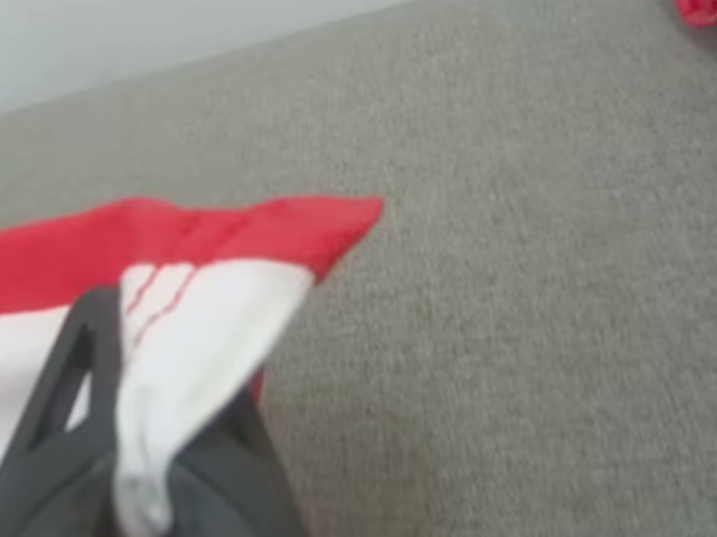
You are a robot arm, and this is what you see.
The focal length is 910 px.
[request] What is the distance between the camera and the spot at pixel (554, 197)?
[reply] 9.9 in.
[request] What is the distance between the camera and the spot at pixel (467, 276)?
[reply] 9.2 in.
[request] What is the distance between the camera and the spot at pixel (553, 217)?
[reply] 9.6 in.
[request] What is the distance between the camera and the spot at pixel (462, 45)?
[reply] 13.1 in.
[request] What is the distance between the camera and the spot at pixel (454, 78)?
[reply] 12.3 in.
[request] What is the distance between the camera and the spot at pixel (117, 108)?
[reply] 14.6 in.
